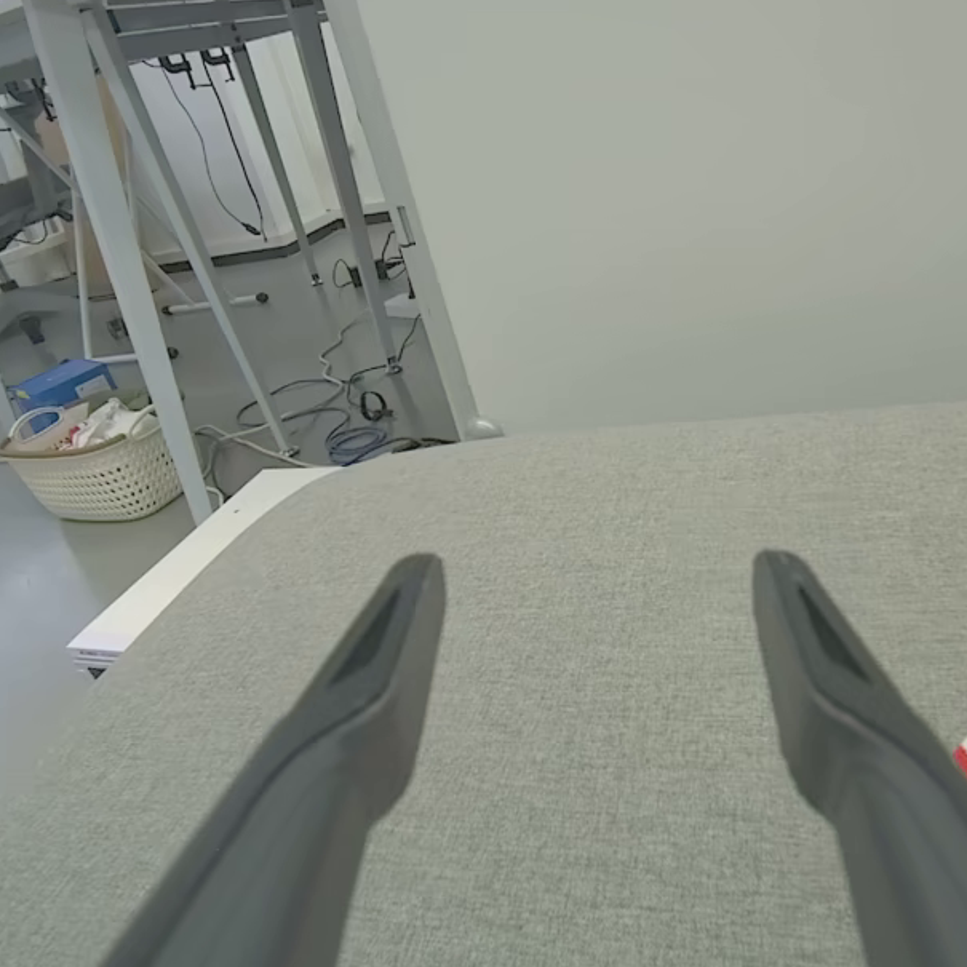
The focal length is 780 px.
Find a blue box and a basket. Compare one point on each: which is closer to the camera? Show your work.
Blue box: at (82, 378), depth ≈ 156.8 cm
Basket: at (111, 481), depth ≈ 135.1 cm
Comparison: 135.1 < 156.8
Answer: basket
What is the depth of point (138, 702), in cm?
35.1
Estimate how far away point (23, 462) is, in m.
1.396
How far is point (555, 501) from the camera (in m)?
0.401
